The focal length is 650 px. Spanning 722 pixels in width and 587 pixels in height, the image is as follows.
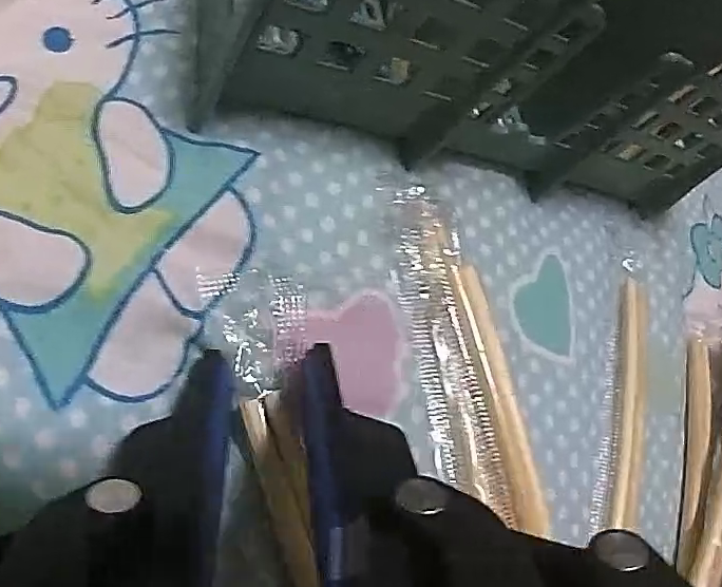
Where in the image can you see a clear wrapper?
(264, 335)

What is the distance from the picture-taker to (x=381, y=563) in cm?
7.6

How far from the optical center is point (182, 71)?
0.136 meters

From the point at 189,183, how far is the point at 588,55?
0.328 feet

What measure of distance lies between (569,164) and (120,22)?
129 mm

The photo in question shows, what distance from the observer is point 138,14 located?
13.5 centimetres

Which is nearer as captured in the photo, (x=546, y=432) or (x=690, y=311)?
(x=546, y=432)

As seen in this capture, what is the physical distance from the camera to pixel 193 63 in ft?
0.457

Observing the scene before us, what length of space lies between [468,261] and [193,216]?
72 mm

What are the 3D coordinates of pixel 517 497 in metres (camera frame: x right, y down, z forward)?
(0.036, 0.046, 0.140)

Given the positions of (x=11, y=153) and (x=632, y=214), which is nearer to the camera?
(x=11, y=153)

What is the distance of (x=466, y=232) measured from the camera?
0.552ft

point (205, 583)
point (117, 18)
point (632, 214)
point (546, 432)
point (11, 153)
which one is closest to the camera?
point (205, 583)

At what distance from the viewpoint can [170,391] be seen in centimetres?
11.3

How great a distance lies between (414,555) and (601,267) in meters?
0.145

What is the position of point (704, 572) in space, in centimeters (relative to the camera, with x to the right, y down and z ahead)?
(11.2, 9.0, 17.3)

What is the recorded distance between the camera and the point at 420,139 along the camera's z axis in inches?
6.32

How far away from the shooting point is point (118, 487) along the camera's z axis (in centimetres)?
8.0
